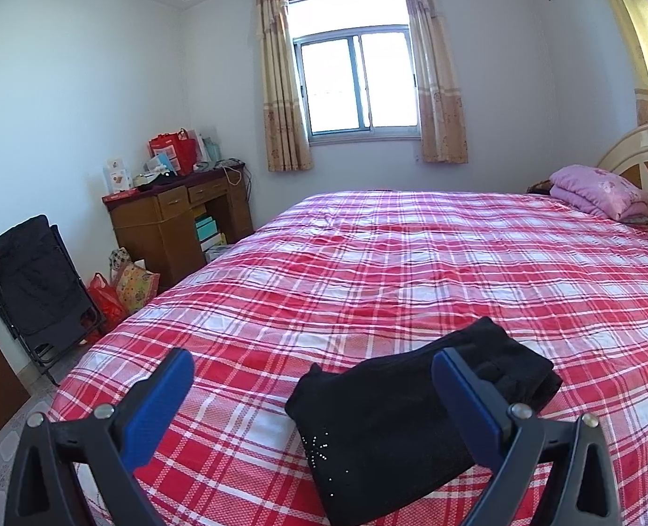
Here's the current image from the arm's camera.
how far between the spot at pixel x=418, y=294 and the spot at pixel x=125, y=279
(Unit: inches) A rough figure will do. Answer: about 70 inches
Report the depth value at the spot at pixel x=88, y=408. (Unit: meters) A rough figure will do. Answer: about 0.25 meters
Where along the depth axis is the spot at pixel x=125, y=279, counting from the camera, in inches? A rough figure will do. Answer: about 60 inches
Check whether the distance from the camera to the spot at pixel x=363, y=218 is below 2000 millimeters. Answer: yes
